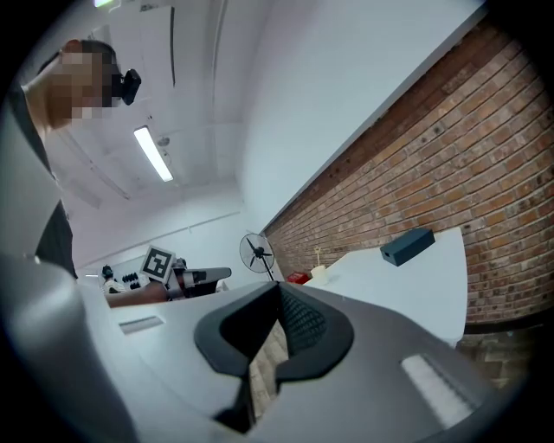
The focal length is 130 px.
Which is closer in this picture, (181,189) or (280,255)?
(280,255)

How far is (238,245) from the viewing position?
2894 millimetres

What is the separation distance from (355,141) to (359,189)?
31.3cm

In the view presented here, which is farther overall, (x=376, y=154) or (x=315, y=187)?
(x=315, y=187)

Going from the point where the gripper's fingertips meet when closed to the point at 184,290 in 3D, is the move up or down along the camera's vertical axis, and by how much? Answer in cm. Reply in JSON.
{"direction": "down", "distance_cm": 9.6}

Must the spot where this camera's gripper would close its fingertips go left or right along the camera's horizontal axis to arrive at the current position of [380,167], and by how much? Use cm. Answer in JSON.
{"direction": "right", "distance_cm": 59.5}

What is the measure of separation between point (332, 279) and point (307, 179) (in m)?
0.750

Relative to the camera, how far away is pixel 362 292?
16.88 inches

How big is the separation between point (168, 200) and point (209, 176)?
4.028 ft

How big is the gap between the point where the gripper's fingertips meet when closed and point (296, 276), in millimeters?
1789

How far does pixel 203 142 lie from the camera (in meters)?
1.947

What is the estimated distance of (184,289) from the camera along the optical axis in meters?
0.221

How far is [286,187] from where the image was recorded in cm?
130.5

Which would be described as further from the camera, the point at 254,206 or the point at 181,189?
the point at 181,189

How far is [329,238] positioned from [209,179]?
3109 mm

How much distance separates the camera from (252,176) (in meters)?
2.108

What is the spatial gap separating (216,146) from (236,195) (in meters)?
1.301

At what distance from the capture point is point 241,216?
3.096 m

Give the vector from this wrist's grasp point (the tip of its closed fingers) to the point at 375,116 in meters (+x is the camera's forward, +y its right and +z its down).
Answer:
(0.349, 0.487, -0.573)

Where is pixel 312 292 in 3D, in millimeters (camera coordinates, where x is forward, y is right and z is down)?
(87, 24, 53)

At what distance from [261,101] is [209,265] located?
9.928 ft

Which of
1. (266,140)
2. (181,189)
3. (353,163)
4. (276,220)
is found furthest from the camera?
(181,189)

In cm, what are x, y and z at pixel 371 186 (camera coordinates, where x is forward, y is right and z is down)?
(70.0, 57.9, -21.2)

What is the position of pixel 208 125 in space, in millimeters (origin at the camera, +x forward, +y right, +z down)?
(1627, -1108, -1481)

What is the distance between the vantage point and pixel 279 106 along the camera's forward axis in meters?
0.952

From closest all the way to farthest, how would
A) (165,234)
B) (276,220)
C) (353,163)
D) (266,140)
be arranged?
(353,163), (266,140), (276,220), (165,234)

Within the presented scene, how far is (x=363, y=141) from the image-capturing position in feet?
2.089
